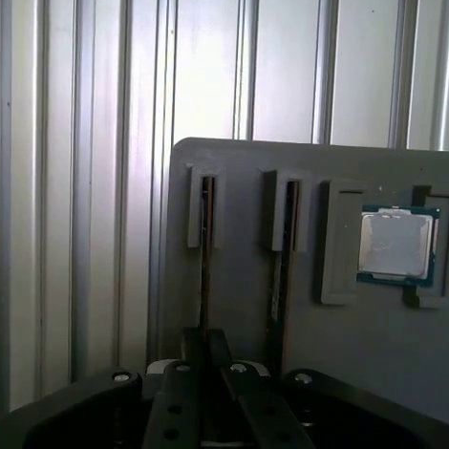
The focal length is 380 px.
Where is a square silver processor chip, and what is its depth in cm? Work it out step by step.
Position in the image: (396, 245)
Edge pixels: (395, 282), (400, 208)
Span in the image = sqrt((400 - 395)**2 + (282 - 208)**2) = 74 px
Physical span ~ 3.5 cm
Depth = focal length * physical span / span in the image = 380 * 3.5 / 74 = 18.0 cm
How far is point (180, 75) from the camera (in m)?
0.182
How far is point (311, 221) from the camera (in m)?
0.178
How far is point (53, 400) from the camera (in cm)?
9.1
